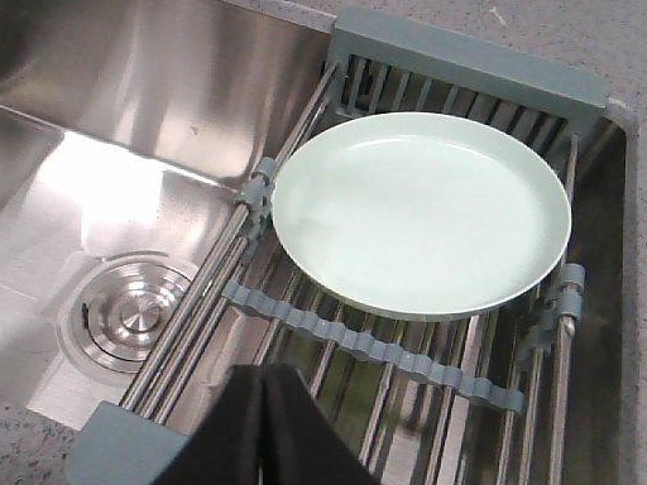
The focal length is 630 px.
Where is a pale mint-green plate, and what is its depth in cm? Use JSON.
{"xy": [421, 212], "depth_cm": 41.1}
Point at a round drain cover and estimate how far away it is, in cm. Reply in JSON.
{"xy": [125, 313], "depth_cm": 52.4}
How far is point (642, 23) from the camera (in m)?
0.492
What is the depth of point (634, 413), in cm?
27.5
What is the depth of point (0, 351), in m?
0.496
